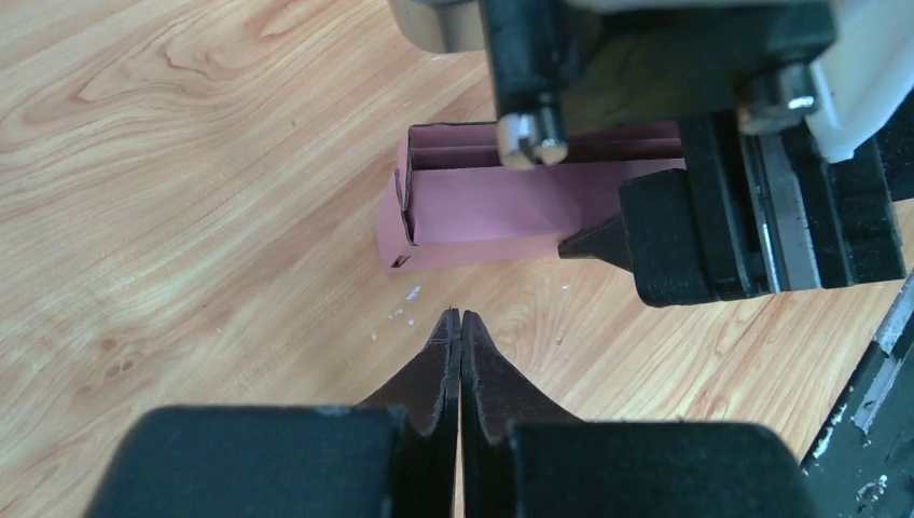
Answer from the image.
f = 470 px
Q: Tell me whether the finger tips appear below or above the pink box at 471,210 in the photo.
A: Below.
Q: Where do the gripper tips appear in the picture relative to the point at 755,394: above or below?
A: Above.
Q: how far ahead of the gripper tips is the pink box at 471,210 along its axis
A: Roughly 3 cm.
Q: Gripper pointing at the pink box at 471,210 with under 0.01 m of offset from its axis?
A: no
